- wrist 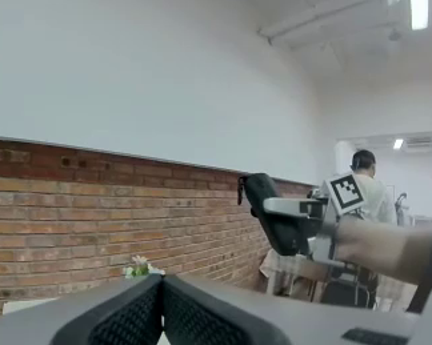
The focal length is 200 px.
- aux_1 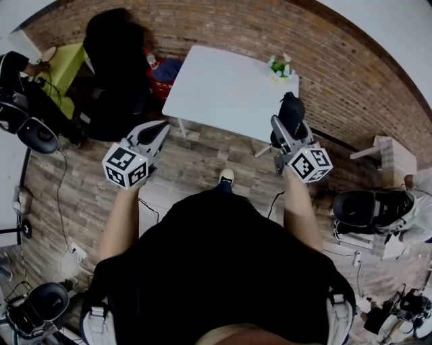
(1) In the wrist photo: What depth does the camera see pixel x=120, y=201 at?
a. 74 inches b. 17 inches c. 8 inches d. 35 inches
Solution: d
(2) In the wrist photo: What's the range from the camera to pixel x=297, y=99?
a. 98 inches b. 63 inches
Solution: a
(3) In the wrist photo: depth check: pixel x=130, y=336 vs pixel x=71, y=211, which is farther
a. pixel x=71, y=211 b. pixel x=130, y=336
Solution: a
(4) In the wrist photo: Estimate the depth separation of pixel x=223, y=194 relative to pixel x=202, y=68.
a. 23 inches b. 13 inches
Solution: b
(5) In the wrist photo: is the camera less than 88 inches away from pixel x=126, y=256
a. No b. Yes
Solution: b
